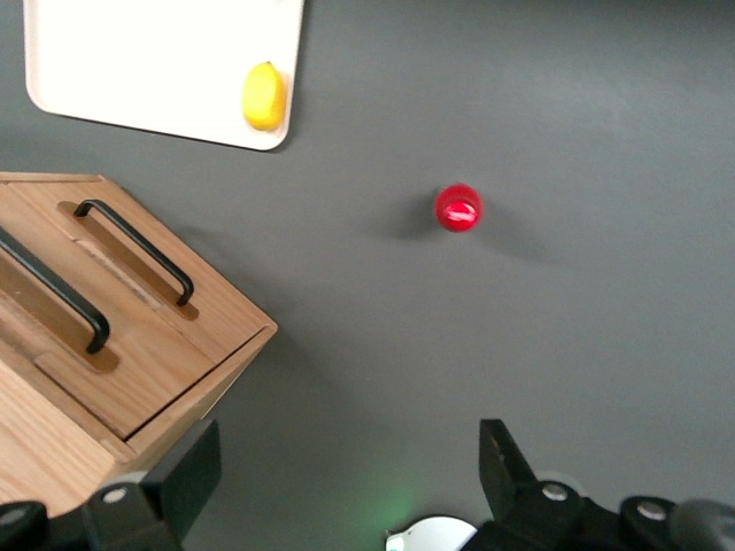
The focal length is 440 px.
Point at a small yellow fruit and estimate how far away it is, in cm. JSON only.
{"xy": [264, 91], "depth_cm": 53.9}
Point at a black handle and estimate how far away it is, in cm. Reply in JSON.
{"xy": [85, 206], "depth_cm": 51.9}
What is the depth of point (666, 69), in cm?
51.8
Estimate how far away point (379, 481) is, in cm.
70.9
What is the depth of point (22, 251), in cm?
38.1
